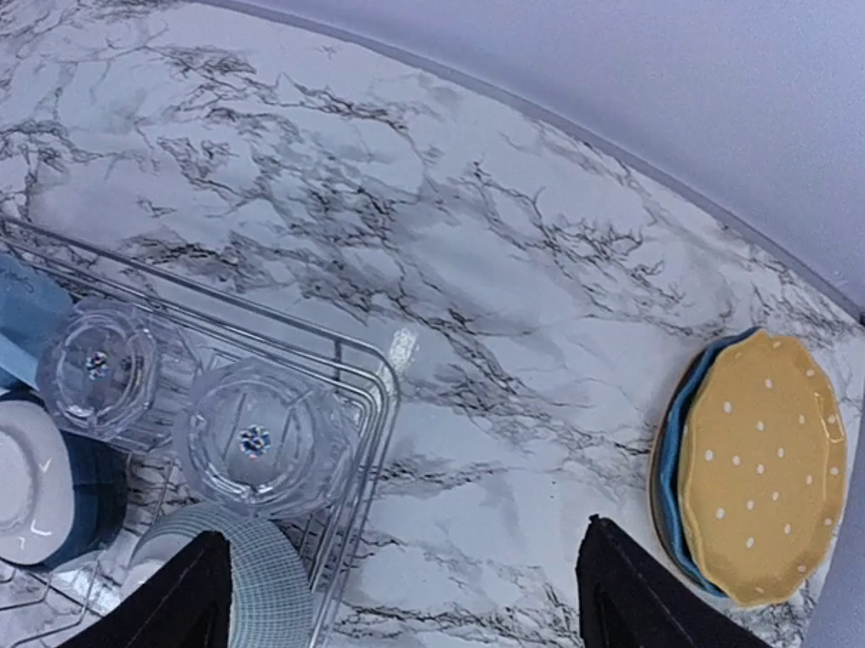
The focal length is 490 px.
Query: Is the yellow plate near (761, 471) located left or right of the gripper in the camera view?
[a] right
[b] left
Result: [a]
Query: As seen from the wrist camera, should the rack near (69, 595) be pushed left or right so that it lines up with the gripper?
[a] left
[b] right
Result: [b]
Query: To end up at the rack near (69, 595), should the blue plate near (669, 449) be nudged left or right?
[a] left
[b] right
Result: [a]
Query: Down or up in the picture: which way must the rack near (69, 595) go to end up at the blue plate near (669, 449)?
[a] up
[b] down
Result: [a]
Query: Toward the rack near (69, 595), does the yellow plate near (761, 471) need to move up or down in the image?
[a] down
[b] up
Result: [a]
